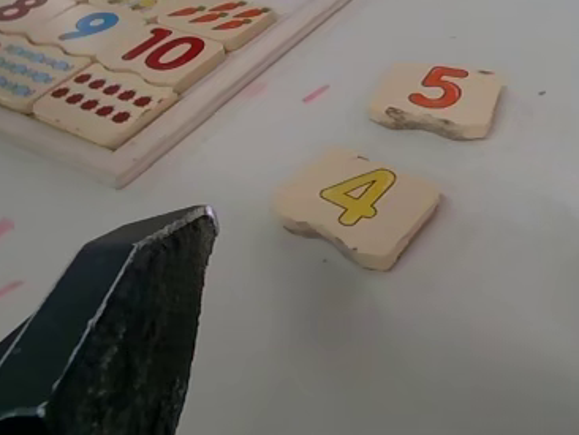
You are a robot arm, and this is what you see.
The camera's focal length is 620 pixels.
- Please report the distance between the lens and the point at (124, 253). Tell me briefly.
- 7.5 cm from the camera.
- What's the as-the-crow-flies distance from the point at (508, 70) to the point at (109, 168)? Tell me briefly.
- I'd say 12.1 cm.
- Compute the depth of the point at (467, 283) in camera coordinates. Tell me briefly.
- About 13.0 cm.
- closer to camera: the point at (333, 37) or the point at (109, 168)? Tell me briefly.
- The point at (109, 168) is closer.
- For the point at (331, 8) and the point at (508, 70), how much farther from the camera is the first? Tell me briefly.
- 3.9 cm behind.
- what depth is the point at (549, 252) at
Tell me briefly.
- Looks like 13.3 cm.
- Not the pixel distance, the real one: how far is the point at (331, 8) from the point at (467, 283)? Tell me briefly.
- Roughly 13.1 cm in a straight line.
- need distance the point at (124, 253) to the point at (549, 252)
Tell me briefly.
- 9.6 cm or so.
